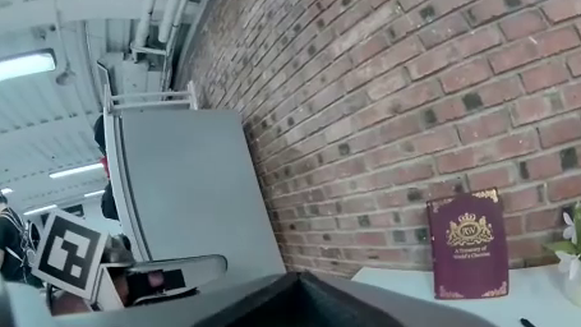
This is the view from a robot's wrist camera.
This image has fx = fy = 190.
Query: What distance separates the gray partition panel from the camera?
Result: about 0.661 meters
